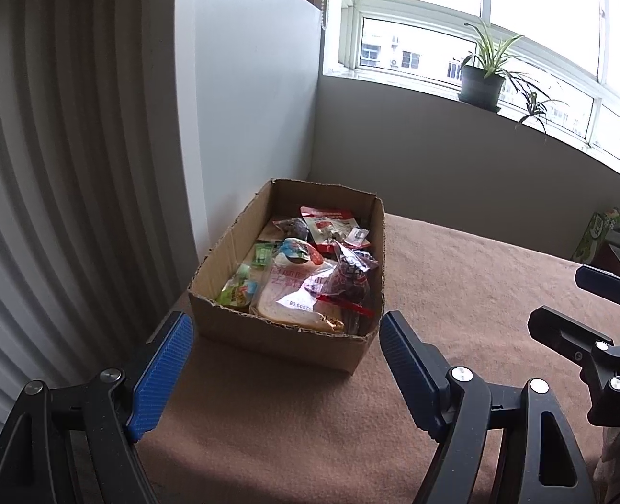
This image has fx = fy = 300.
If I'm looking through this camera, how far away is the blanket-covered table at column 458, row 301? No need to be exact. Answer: 35 centimetres.
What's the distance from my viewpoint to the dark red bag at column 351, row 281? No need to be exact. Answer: 26 centimetres.
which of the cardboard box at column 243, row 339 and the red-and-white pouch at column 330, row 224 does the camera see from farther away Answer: The red-and-white pouch.
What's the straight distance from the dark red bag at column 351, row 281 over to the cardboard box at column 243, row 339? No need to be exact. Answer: 11 centimetres.
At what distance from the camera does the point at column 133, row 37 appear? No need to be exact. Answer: 18 centimetres.
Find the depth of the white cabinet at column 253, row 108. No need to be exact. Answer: 41 centimetres.
